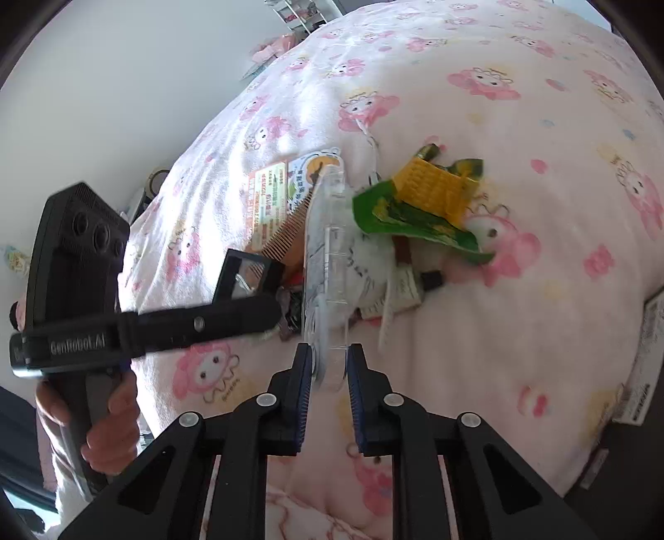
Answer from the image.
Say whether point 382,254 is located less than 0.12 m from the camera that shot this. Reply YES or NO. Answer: NO
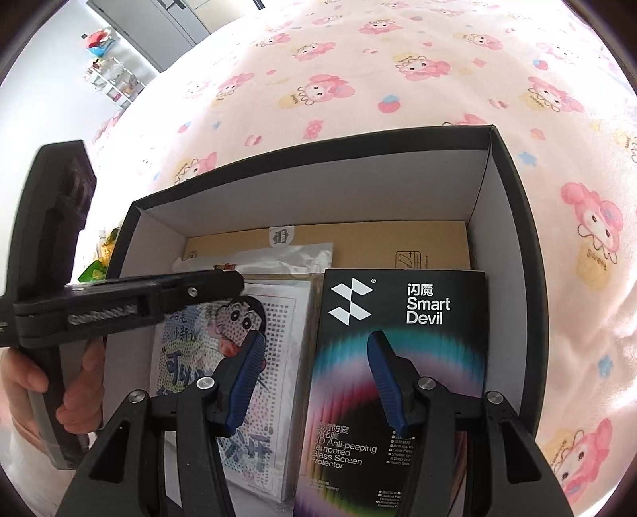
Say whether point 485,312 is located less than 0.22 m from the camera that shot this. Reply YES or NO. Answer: YES
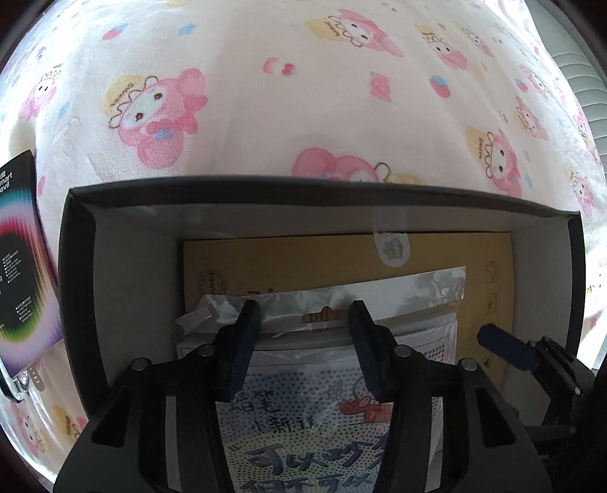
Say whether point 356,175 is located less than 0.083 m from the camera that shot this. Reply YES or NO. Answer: NO
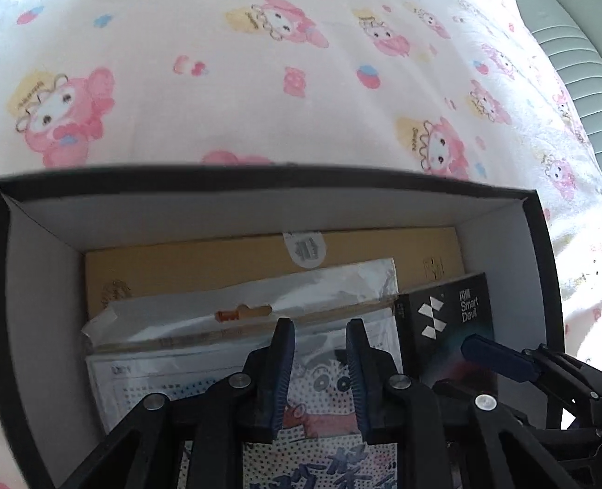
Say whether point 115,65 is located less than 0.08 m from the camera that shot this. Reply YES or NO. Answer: NO
